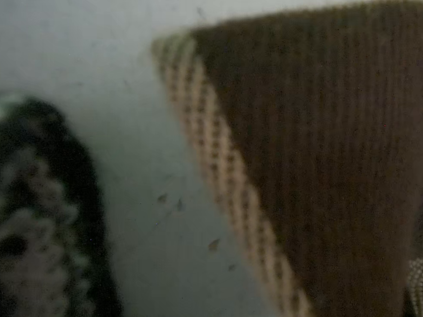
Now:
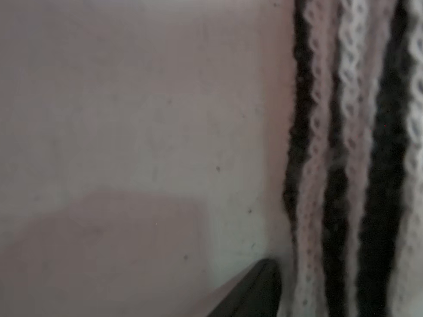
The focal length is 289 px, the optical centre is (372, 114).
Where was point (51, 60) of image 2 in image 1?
out of view
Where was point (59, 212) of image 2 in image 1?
out of view
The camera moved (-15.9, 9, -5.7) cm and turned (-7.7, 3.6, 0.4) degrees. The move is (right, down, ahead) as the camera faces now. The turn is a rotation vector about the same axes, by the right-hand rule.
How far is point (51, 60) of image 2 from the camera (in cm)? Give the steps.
In image 1: out of view, so can't triangulate
Depth by eye ≈ 6.1 cm
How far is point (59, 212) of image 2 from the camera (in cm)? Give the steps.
In image 1: out of view, so can't triangulate
Depth by eye ≈ 6.7 cm
